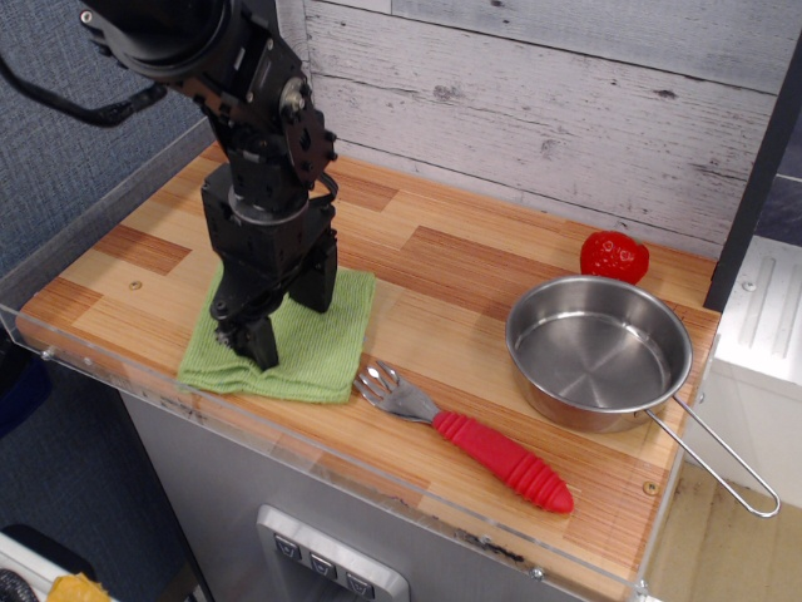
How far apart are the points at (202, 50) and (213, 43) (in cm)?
0.5
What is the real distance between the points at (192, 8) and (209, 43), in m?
0.014
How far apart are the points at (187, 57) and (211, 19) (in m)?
0.015
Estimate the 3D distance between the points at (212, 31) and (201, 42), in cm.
0.5
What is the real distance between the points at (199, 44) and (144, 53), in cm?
1.9
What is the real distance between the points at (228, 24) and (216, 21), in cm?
0.6
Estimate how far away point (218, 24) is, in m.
0.249
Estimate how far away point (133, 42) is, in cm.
25.4
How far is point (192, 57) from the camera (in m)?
0.254
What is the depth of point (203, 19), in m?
0.249
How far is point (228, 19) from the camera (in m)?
0.253
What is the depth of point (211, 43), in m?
0.253
